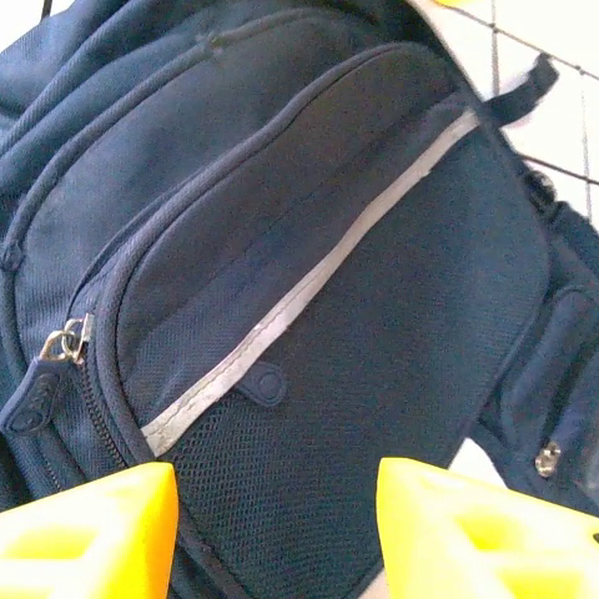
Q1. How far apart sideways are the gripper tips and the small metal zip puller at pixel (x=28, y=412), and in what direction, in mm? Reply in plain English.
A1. Roughly 70 mm left for the small metal zip puller at pixel (x=28, y=412).

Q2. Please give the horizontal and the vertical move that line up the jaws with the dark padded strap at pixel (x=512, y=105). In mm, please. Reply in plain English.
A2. 174 mm right and 44 mm up to line up with the dark padded strap at pixel (x=512, y=105).

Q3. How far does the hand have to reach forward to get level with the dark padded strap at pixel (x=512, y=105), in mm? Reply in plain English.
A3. 309 mm or so.

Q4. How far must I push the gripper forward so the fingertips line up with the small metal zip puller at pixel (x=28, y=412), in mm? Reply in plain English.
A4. About 44 mm, forward only.

